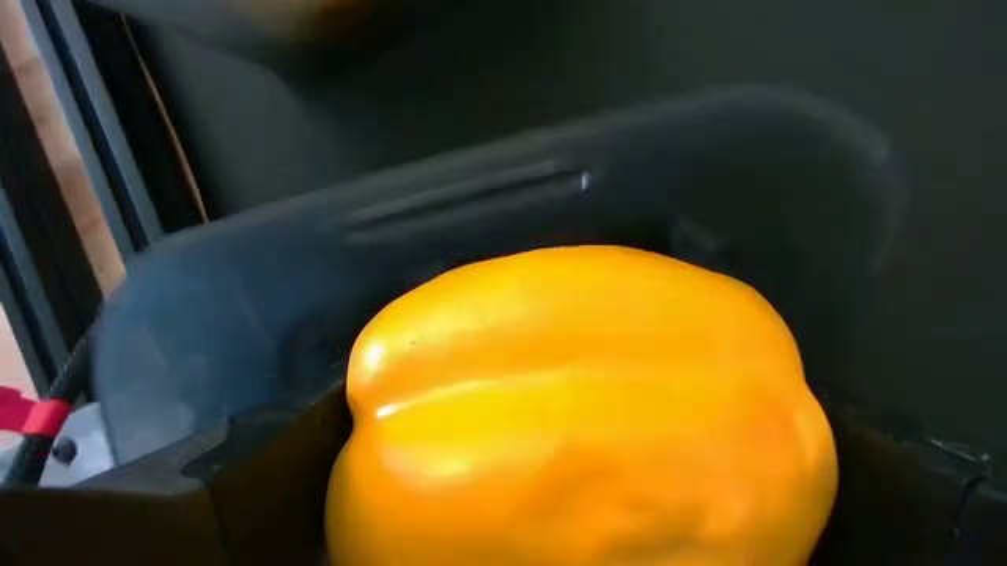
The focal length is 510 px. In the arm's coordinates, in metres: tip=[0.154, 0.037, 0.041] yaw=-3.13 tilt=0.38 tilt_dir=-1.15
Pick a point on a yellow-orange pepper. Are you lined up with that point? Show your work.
Yellow-orange pepper: at (581, 417)
Spot straight below the gripper: (555, 377)
Gap right in the image ≈ 0.007 m
Gap up in the image ≈ 0.003 m
Image right, in the arm's axes = (cos(yaw), sin(yaw)) = (cos(-3.13), sin(-3.13)) = (-1.000, -0.012)
Image up, in the arm's axes = (-sin(yaw), cos(yaw)) = (0.012, -1.000)
Move = gap right · image right + gap up · image up = 0.007 · (-1.000, -0.012) + 0.003 · (0.012, -1.000) = (-0.007, -0.003) m
Target = tip + move = (0.154, 0.037) + (-0.007, -0.003) = (0.147, 0.034) m
Distance to move = √((-0.007)² + (-0.003)²) = 0.008 m
Lined up (within 0.02 m)? 0.008 < 0.02, so yes
